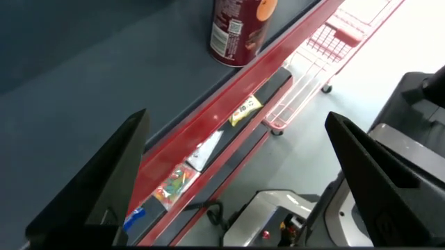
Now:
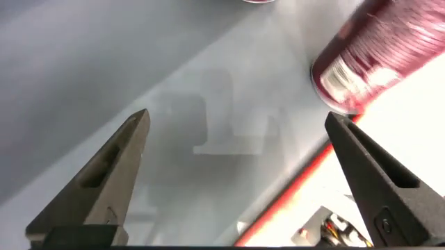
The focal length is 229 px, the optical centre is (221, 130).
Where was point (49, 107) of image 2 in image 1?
[0, 58]
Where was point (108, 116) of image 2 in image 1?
[55, 64]
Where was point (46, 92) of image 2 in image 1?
out of view
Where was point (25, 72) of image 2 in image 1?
out of view
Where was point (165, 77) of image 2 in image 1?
[105, 38]
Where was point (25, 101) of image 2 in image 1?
out of view
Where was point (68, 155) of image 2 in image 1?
[16, 90]
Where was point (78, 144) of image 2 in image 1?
[26, 83]
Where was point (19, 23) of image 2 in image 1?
out of view
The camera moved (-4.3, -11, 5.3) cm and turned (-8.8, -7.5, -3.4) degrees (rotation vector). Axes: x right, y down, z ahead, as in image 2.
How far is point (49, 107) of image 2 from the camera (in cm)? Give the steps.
In image 1: (0, 58)
Lens distortion: small
Without the rotation = (0, 58) rotated by (8.8, 7.5, 3.4) degrees = (46, 16)
Parallax in y = 16 - 107 = -91 px
Pixels from centre = 16 - 130 = -114 px
Depth = (focal length · move down - pixels from centre · move ahead) / parallax = (229 · (-11) - (-114) · 5.3) / (-91) = (-2519 - (-604.2)) / (-91) = -1914.8 / (-91) = 21.0 cm
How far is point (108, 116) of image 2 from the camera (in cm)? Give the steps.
In image 1: (55, 64)
Lens distortion: small
Without the rotation = (55, 64) rotated by (8.8, 7.5, 3.4) degrees = (94, 22)
Parallax in y = 22 - 116 = -94 px
Pixels from centre = 22 - 130 = -108 px
Depth = (focal length · move down - pixels from centre · move ahead) / parallax = (229 · (-11) - (-108) · 5.3) / (-94) = (-2519 - (-572.4)) / (-94) = -1946.6 / (-94) = 20.7 cm
